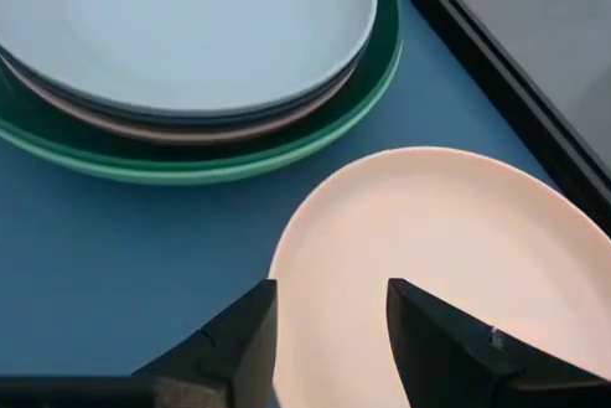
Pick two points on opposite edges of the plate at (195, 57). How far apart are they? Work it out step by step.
Actual size ≈ 14.6 cm
Edge pixels: (15, 58), (352, 58)
Apparent size = 352 − 15 = 337 px
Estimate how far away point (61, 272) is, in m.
0.177
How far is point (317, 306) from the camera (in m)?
0.186
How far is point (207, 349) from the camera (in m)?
0.067
